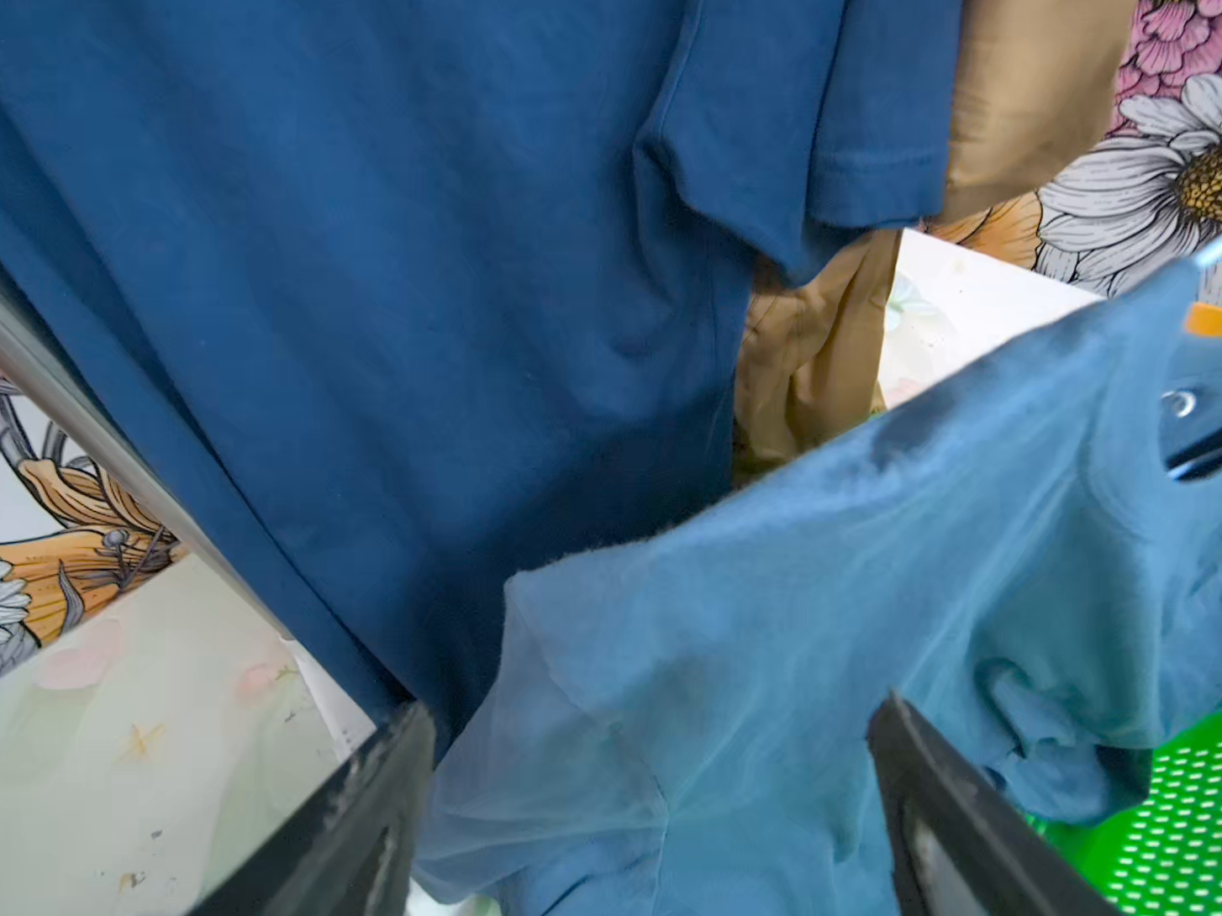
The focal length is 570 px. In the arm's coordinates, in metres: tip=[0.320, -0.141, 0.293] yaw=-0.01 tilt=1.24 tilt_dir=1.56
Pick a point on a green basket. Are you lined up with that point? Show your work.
Green basket: at (1206, 862)
Where the gripper would land, going straight down: (667, 892)
Gap right in the picture ≈ 0.246 m
Gap up in the picture ≈ 0.011 m
Picture right, in the arm's axes = (cos(yaw), sin(yaw)) = (cos(-0.01), sin(-0.01)) = (1.000, -0.010)
Picture up, in the arm's axes = (-sin(yaw), cos(yaw)) = (0.010, 1.000)
Move = gap right * picture right + gap up * picture up = 0.246 * (1.000, -0.010) + 0.011 * (0.010, 1.000) = (0.246, 0.009) m
Goal = tip + move = (0.320, -0.141) + (0.246, 0.009) = (0.566, -0.132) m
Length of the move = sqrt(0.246^2 + 0.009^2) = 0.246 m
Lined up (within 0.02 m)? 0.246 >= 0.02, so no
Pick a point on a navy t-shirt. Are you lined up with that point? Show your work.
Navy t-shirt: at (376, 193)
Where the gripper would land, going straight down: (667, 892)
Gap right in the picture ≈ -0.114 m
Gap up in the picture ≈ 0.192 m
Picture right, in the arm's axes = (cos(yaw), sin(yaw)) = (cos(-0.01), sin(-0.01)) = (1.000, -0.010)
Picture up, in the arm's axes = (-sin(yaw), cos(yaw)) = (0.010, 1.000)
Move = gap right * picture right + gap up * picture up = -0.114 * (1.000, -0.010) + 0.192 * (0.010, 1.000) = (-0.112, 0.193) m
Goal = tip + move = (0.320, -0.141) + (-0.112, 0.193) = (0.208, 0.052) m
Length of the move = sqrt((-0.112)^2 + 0.193^2) = 0.223 m
Lined up (within 0.02 m)? 0.223 >= 0.02, so no
